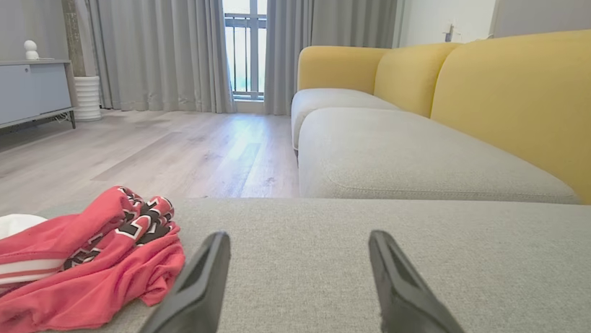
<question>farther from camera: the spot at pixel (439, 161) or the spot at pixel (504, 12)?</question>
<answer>The spot at pixel (504, 12).</answer>
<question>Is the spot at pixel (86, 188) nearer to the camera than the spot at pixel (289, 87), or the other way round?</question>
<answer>The spot at pixel (86, 188).</answer>
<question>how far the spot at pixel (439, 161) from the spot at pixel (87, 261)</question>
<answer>28.0 in.</answer>
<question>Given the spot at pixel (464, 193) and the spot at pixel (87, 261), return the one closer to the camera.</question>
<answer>The spot at pixel (87, 261).</answer>
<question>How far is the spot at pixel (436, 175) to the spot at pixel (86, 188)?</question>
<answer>58.2 in.</answer>
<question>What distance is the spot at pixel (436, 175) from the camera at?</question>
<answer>28.5 in.</answer>
